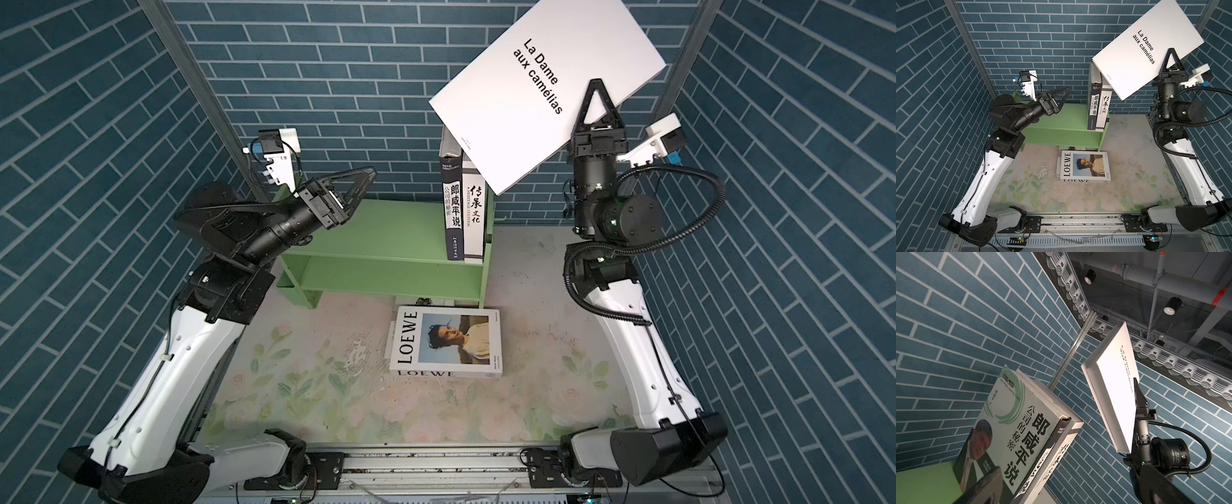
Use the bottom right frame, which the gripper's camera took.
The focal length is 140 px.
Prompt: Find the distance between the standing books at (1027, 426) and the camera. (Unit: millimetres) Leave out the unit.
Response: 256

Prompt: In the actual world, the surface at (1114, 362) is how far from the standing books at (1027, 426)? (Unit: millimetres) Leave out the unit.
Response: 191

Prompt: Which is closest to the camera between the surface at (1192, 442) and the white book at (1116, 391)?
Response: white book at (1116, 391)

